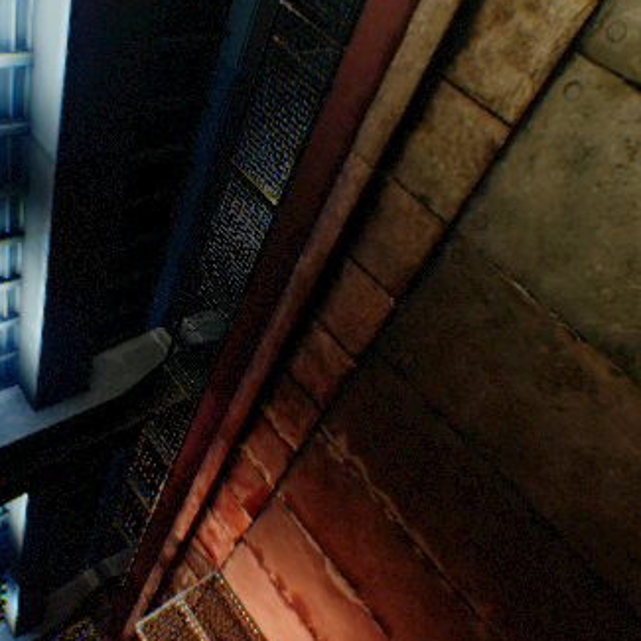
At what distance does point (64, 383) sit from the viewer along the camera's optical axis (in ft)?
69.0

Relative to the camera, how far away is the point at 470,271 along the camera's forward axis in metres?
7.11

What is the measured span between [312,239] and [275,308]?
1859 millimetres

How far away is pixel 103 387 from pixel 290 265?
15.8 meters

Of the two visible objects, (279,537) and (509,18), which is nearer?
(509,18)

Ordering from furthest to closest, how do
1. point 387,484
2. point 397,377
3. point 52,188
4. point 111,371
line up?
1. point 111,371
2. point 52,188
3. point 387,484
4. point 397,377

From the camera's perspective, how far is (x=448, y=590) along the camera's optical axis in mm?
8880

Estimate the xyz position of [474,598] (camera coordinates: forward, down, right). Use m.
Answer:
(8.60, 3.64, 1.94)

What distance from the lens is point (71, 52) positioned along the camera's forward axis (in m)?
12.4

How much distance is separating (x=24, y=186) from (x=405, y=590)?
512 inches

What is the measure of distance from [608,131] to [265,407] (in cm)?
648

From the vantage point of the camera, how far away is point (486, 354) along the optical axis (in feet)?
24.0

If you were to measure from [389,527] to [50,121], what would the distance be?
11234 millimetres

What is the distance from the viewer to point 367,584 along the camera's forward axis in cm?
1009

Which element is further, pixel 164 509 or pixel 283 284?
pixel 164 509

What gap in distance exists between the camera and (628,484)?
6.70 meters

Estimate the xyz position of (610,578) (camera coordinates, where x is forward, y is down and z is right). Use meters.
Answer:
(7.17, 2.73, 2.99)

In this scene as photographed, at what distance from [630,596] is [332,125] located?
6174 mm

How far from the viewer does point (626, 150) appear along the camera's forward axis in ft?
19.0

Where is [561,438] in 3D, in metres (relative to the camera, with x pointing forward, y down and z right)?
(7.05, 1.25, 2.46)

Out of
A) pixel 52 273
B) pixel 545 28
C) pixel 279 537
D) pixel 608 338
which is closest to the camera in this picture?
pixel 545 28

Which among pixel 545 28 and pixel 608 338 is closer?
pixel 545 28

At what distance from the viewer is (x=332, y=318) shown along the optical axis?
8.72 metres
